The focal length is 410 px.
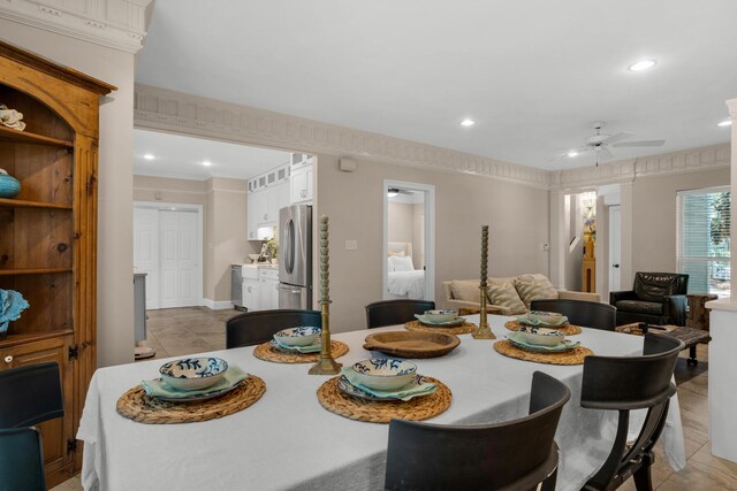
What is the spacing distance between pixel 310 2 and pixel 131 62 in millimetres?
1043

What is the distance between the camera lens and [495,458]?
720 millimetres

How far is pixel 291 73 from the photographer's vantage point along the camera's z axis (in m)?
3.09

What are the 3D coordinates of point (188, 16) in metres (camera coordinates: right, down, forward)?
(-1.04, -1.32, 2.34)

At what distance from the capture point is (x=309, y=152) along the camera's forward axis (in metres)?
4.25

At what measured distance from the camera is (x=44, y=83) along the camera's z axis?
6.10ft

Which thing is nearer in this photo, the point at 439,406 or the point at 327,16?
the point at 439,406

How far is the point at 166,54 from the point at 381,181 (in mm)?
2608

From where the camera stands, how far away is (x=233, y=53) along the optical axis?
9.11 ft

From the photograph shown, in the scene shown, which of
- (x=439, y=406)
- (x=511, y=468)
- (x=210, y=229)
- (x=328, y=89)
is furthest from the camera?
(x=210, y=229)

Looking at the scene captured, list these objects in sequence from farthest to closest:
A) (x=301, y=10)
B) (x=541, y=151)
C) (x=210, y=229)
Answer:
(x=210, y=229) → (x=541, y=151) → (x=301, y=10)

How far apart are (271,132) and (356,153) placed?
1.03 metres

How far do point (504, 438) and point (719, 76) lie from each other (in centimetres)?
373

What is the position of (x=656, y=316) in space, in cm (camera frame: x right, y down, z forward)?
(347, 86, 490)

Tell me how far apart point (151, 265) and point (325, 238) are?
729 centimetres

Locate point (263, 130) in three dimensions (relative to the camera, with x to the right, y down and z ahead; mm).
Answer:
(-1016, -1110, 3926)

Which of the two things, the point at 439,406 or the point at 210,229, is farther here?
the point at 210,229

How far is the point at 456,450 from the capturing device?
70 centimetres

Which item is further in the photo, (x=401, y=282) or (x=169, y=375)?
(x=401, y=282)

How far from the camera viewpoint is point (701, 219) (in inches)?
207

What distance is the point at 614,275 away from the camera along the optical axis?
25.2 ft

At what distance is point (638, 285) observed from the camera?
215 inches

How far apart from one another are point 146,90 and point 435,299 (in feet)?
12.9
